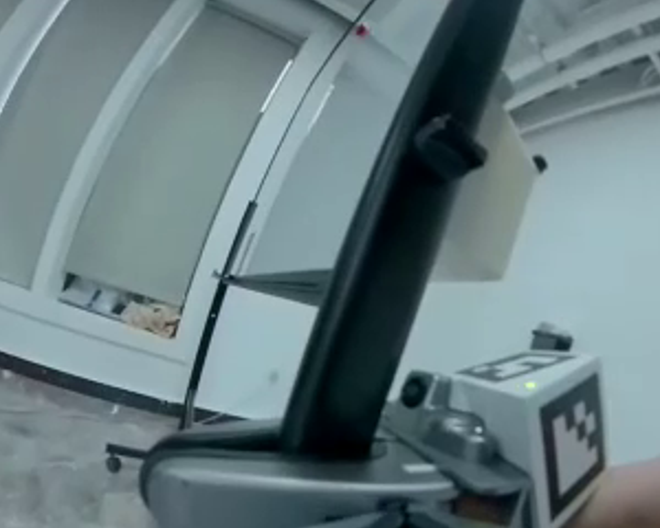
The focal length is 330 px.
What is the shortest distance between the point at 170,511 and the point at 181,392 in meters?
1.809

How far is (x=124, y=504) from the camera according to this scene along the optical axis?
80.1 centimetres

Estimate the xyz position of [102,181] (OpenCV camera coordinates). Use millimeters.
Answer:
(-1200, -482, 1685)

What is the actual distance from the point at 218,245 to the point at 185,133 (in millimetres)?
671

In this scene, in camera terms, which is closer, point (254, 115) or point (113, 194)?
point (113, 194)

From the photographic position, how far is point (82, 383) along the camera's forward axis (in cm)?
146.0

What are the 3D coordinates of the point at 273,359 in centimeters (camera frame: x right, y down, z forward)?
(-32.7, 52.7, 182.2)

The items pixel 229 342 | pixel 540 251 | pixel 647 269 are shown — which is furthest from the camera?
pixel 229 342

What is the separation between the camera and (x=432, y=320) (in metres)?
2.088

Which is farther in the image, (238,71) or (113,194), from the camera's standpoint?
(238,71)

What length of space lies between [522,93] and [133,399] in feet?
8.780

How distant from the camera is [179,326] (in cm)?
168.9

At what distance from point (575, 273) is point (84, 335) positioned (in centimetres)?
236.6

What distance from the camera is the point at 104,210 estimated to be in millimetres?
1680

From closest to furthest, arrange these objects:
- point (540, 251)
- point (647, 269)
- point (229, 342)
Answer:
point (647, 269) < point (540, 251) < point (229, 342)

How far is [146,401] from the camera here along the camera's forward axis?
155.1 cm

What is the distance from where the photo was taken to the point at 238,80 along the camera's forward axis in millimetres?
1977

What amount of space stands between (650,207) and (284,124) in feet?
6.258

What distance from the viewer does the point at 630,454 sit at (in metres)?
0.706

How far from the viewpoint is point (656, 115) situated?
1.136 meters

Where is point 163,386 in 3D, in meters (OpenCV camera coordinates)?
(-0.888, 0.590, 1.599)

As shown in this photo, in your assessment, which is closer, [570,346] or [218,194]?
[570,346]

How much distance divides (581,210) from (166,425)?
2.317 meters
